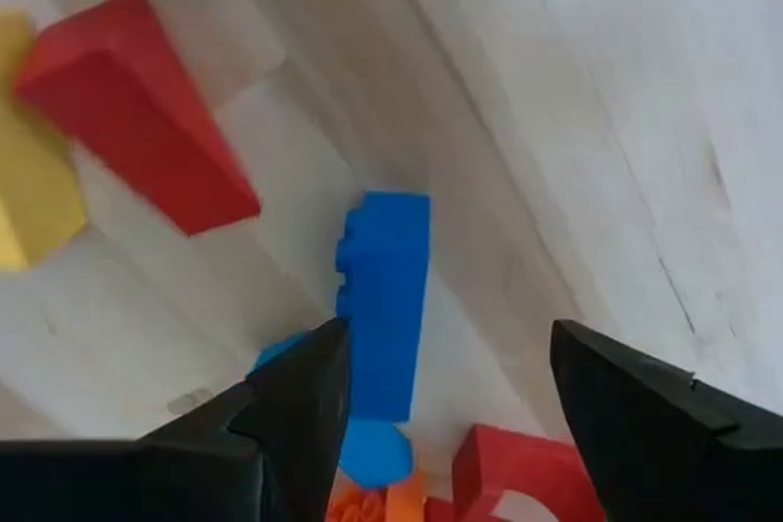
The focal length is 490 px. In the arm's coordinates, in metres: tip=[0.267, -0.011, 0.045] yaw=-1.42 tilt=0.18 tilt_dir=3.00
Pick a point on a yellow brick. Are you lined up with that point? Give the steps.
Yellow brick: pixel (6, 203)
Going straight down, the gripper lands at: (452, 232)
Gap right in the image ~ -0.116 m
Gap up in the image ~ 0.021 m
Image right, in the arm's axes = (cos(yaw), sin(yaw)) = (cos(-1.42), sin(-1.42)) = (0.150, -0.989)
Image up, in the arm's axes = (-sin(yaw), cos(yaw)) = (0.989, 0.150)
Move = gap right * image right + gap up * image up = -0.116 * (0.150, -0.989) + 0.021 * (0.989, 0.150) = (0.003, 0.118) m
New position = tip + move = (0.267, -0.011) + (0.003, 0.118) = (0.270, 0.107) m
Length of the move = sqrt(0.003**2 + 0.118**2) = 0.118 m
Lined up (within 0.02 m)? 0.118 >= 0.02, so no
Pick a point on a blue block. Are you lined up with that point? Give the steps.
Blue block: pixel (382, 253)
Going straight down, the gripper lands at: (452, 232)
Gap right in the image ~ -0.019 m
Gap up in the image ~ 0.009 m (as if seen from straight overhead; perspective puts the point's pixel below the landing spot)
Image right, in the arm's axes = (cos(yaw), sin(yaw)) = (cos(-1.42), sin(-1.42)) = (0.150, -0.989)
Image up, in the arm's axes = (-sin(yaw), cos(yaw)) = (0.989, 0.150)
Move = gap right * image right + gap up * image up = -0.019 * (0.150, -0.989) + 0.009 * (0.989, 0.150) = (0.006, 0.020) m
New position = tip + move = (0.267, -0.011) + (0.006, 0.020) = (0.273, 0.009) m
Length of the move = sqrt(0.006**2 + 0.020**2) = 0.021 m
Lined up (within 0.02 m)? 0.021 >= 0.02, so no
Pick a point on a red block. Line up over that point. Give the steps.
Red block: pixel (104, 78)
Going straight down, the gripper lands at: (452, 232)
Gap right in the image ~ -0.085 m
Gap up in the image ~ 0.050 m
Image right, in the arm's axes = (cos(yaw), sin(yaw)) = (cos(-1.42), sin(-1.42)) = (0.150, -0.989)
Image up, in the arm's axes = (-sin(yaw), cos(yaw)) = (0.989, 0.150)
Move = gap right * image right + gap up * image up = -0.085 * (0.150, -0.989) + 0.050 * (0.989, 0.150) = (0.037, 0.092) m
New position = tip + move = (0.267, -0.011) + (0.037, 0.092) = (0.304, 0.081) m
Length of the move = sqrt(0.037**2 + 0.092**2) = 0.099 m
Already lined up (within 0.02 m)? 0.099 >= 0.02, so no
